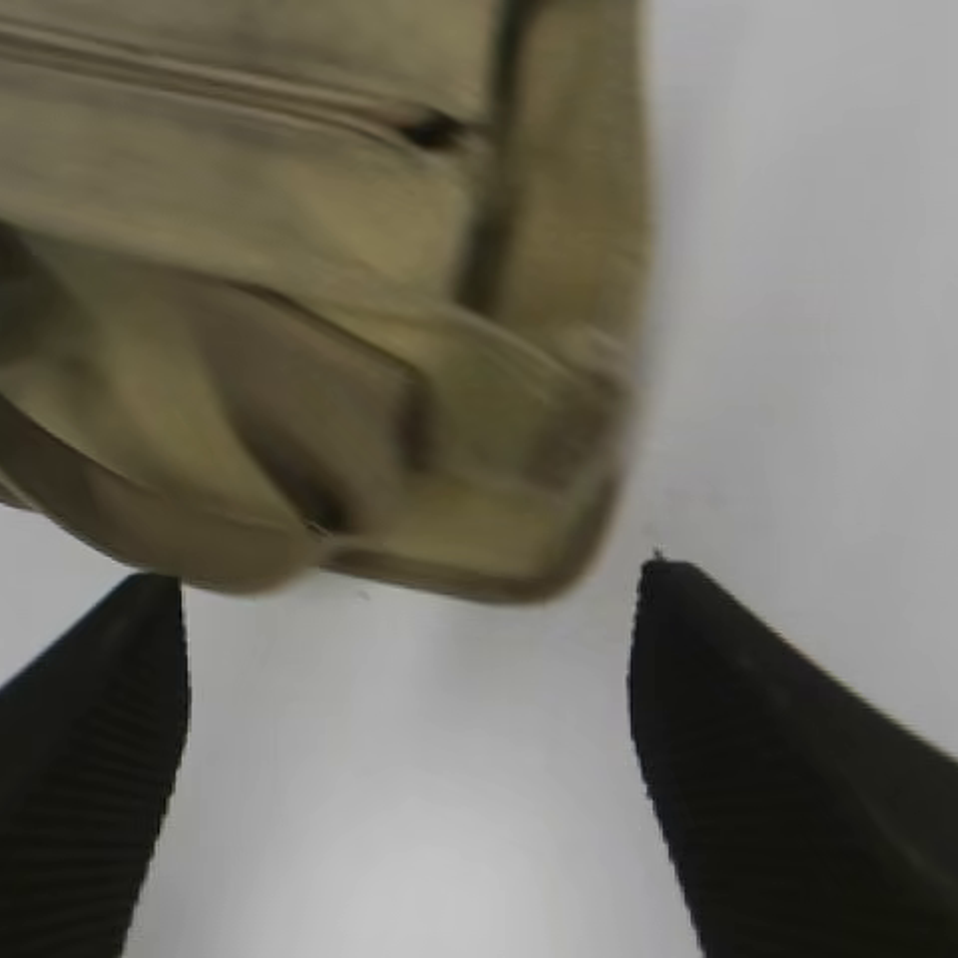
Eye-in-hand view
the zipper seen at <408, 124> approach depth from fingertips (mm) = 120
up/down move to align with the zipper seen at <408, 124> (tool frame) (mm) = 48 up
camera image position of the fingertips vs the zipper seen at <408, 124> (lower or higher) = lower
